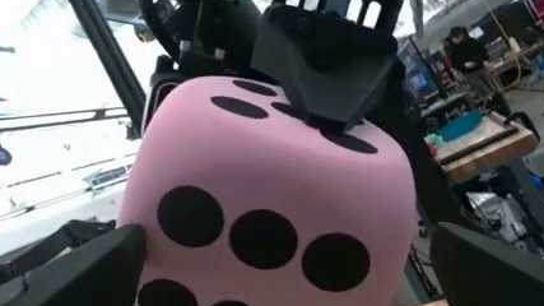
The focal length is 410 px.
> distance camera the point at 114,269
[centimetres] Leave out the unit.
8.6
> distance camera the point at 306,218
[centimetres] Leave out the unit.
10.4
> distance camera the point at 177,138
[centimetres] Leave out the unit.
10.5
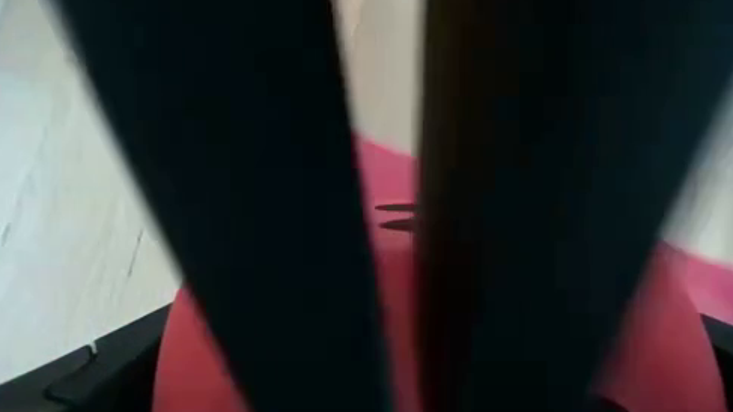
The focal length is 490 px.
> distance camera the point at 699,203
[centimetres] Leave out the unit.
24.4
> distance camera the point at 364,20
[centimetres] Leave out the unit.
26.6
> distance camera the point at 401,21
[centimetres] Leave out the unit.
26.6
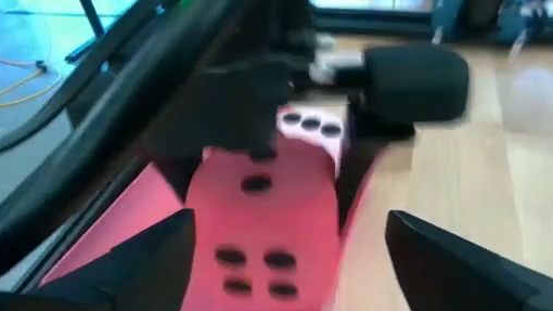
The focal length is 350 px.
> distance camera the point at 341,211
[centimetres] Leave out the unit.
18.3
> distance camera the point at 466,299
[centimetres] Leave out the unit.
7.3
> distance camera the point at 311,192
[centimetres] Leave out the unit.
17.3
